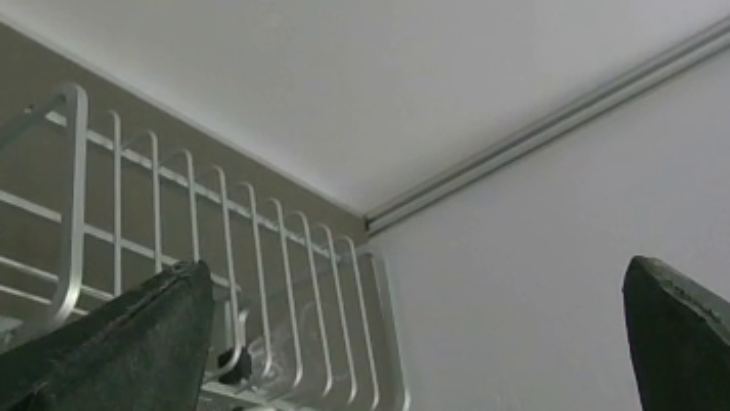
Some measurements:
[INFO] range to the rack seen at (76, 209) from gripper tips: 30.9 cm.
